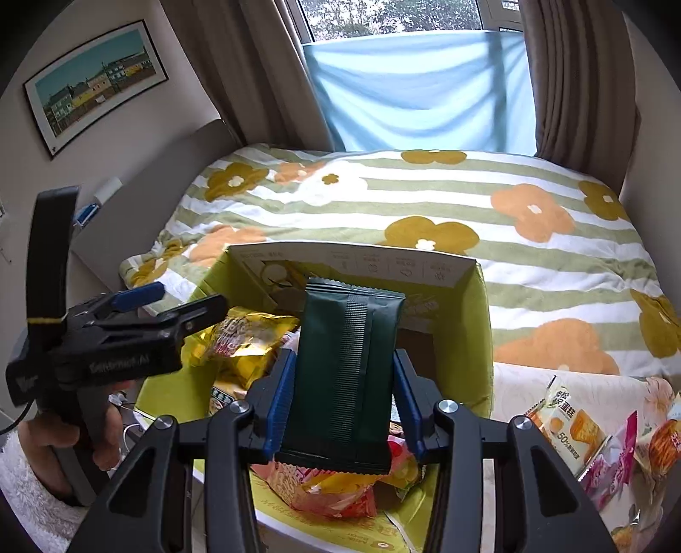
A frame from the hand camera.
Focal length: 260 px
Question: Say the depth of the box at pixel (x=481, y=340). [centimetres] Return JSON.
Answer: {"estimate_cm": 17.5}

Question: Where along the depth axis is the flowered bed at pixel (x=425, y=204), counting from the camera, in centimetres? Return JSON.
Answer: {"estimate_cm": 73.7}

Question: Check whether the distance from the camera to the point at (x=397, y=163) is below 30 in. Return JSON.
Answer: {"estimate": false}

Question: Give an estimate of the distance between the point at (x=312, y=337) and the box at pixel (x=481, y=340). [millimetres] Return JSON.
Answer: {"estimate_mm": 135}

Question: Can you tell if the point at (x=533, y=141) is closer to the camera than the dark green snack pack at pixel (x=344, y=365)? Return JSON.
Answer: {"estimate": false}

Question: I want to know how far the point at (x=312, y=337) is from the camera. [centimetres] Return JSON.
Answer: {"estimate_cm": 11.4}

